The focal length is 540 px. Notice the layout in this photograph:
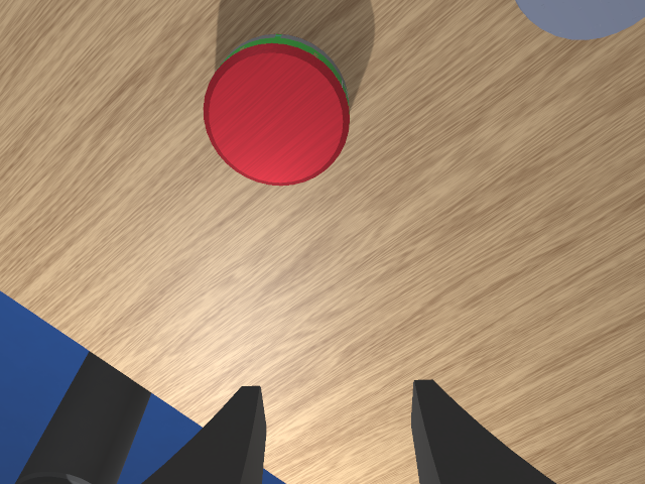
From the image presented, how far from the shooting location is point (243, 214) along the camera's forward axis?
0.382m

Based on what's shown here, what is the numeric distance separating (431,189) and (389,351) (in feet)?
0.500

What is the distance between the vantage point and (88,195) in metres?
0.377

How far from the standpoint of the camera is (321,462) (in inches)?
20.71

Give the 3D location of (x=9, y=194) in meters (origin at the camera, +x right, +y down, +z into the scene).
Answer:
(-0.216, -0.033, 0.378)

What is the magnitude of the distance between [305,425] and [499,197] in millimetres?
275

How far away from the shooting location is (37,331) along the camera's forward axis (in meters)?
1.492

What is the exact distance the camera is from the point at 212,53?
0.325 metres

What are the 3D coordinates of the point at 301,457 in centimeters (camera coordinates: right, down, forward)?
(-2.0, 20.9, 52.2)

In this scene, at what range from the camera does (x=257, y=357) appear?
454mm

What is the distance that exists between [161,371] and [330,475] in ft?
0.667

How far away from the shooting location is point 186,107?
0.343 metres

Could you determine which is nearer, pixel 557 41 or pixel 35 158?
pixel 557 41

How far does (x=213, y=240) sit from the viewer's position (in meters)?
0.394

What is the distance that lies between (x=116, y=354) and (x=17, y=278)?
3.82 inches

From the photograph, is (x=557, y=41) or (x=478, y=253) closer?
(x=557, y=41)
